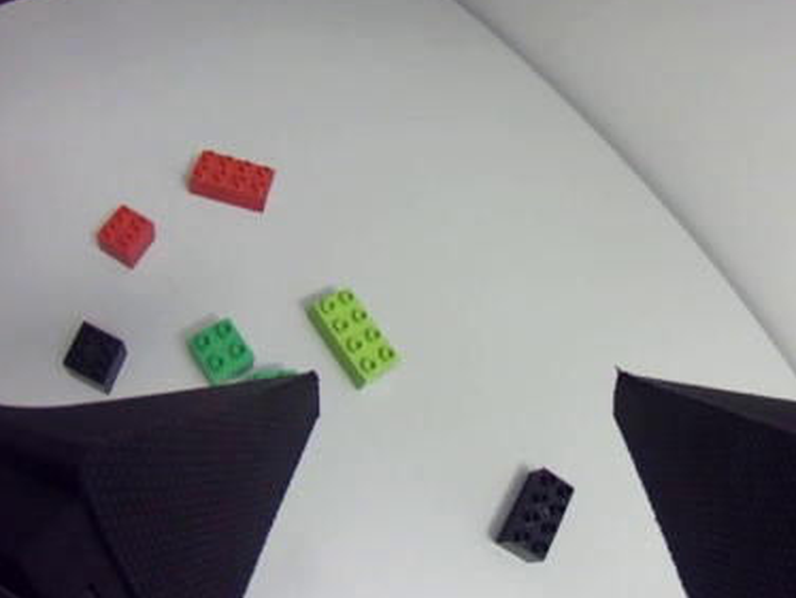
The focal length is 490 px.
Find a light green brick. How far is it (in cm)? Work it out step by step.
Position in the image: (367, 356)
Edges: (325, 297), (380, 376)
Span in the image = √((380 − 325)² + (376 − 297)²) = 96 px
Real span ≈ 6.4 cm
Distance = focal length × real span / span in the image = 490 × 6.4 / 96 = 32.7 cm
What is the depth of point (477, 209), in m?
0.469
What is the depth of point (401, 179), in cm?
44.1
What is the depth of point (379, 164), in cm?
43.9
